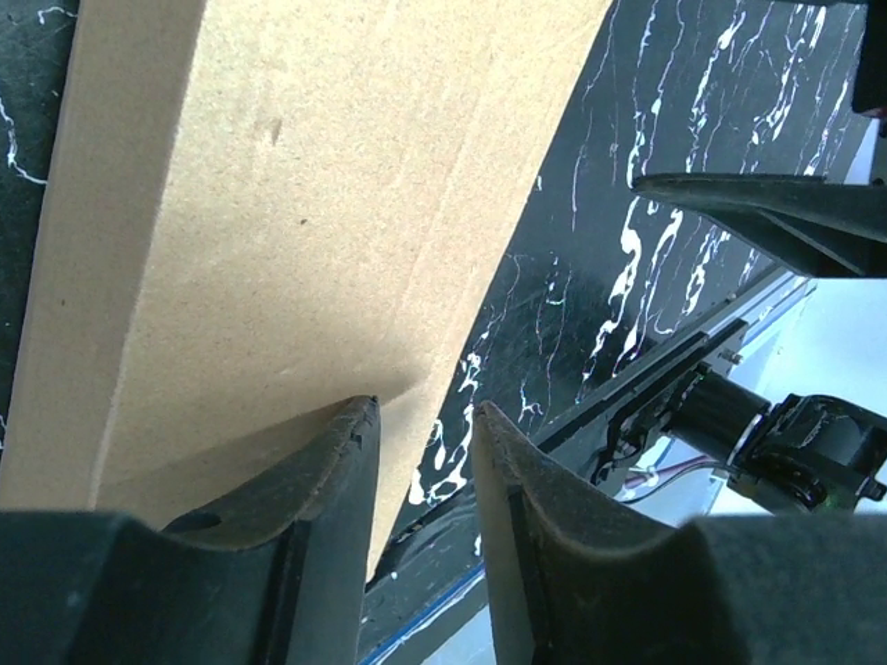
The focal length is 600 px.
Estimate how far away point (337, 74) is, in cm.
9.6
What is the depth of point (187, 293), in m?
0.097
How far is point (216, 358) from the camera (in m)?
0.107
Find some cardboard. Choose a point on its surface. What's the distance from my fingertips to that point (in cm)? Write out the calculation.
Where the fingertips would meet: at (421, 409), depth ≈ 14.9 cm
Cardboard: at (301, 146), depth ≈ 9.8 cm
Forward = object depth - fingertip depth = 9.8 - 14.9 = -5.1 cm
Right of the fingertips ≈ -1.9 cm
Down from the fingertips ≈ -4.9 cm
Total distance = sqrt(forward^2 + right^2 + down^2) = sqrt((-5.1)^2 + (-1.9)^2 + (-4.9)^2) = 7.3 cm
